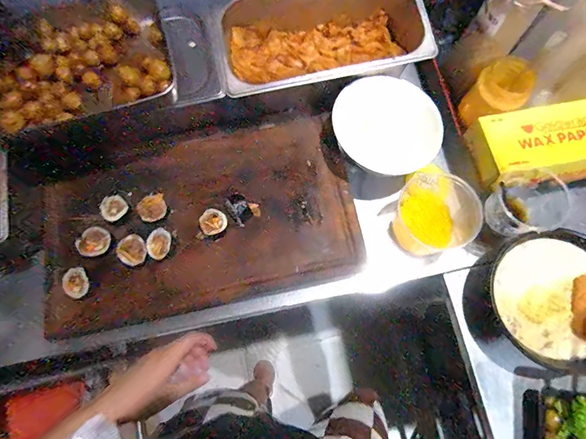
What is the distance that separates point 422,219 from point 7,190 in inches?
24.69

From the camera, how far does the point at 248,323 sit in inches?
48.40

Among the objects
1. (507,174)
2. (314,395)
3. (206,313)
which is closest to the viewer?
(507,174)

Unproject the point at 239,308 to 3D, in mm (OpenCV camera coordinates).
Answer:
(-86, 142, 570)

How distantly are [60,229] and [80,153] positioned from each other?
0.143 m

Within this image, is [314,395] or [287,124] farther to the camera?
[314,395]

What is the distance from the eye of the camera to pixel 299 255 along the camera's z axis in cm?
56.2

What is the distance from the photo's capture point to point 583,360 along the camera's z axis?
1.620ft

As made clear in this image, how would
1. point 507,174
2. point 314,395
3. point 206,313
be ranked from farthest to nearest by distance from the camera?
1. point 314,395
2. point 206,313
3. point 507,174

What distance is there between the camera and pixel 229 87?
0.525 metres

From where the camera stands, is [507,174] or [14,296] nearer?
[507,174]

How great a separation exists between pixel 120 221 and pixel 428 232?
0.492 metres

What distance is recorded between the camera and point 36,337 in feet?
2.002

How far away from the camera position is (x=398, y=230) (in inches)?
23.14

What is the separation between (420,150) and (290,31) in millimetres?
317

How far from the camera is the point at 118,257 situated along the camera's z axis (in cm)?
54.1

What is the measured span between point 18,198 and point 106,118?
0.180m

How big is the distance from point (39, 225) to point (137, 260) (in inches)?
6.95

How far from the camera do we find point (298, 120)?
2.017 ft

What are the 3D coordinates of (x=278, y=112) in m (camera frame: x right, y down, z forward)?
(-0.025, -0.185, 0.610)

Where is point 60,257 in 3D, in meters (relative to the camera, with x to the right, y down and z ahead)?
(-0.396, 0.064, 0.606)

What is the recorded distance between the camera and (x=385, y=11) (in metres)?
0.632

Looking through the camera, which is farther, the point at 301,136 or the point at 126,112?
the point at 301,136
